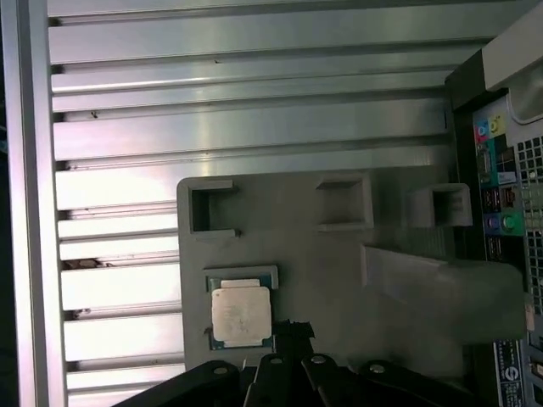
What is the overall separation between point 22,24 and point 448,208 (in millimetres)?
366

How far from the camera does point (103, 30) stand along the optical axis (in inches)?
10.73

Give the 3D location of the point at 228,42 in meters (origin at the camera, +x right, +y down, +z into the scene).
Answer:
(-0.035, -0.136, 0.275)

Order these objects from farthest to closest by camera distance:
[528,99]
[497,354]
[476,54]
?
[497,354] → [476,54] → [528,99]

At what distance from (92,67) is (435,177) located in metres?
0.29

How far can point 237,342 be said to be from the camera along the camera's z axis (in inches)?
9.68

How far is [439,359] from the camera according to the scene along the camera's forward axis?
0.26 meters

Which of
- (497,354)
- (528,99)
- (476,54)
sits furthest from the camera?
(497,354)

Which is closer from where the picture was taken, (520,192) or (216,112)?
(520,192)

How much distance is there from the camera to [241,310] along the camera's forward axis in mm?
245

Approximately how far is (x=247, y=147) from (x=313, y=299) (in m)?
0.13

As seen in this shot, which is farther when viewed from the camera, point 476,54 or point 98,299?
point 98,299

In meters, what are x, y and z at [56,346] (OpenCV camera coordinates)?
(-0.169, 0.109, 0.261)

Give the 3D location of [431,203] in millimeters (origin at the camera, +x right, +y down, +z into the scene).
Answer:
(109, -3, 227)

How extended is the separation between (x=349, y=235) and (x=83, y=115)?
0.24m

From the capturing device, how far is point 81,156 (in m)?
0.27

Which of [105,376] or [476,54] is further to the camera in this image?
[105,376]

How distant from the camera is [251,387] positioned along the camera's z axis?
0.09 meters

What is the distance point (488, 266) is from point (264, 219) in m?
0.16

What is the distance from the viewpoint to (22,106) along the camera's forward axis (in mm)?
268

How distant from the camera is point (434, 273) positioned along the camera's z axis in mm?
140

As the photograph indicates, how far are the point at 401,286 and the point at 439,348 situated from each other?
0.12m

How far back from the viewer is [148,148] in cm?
27.0
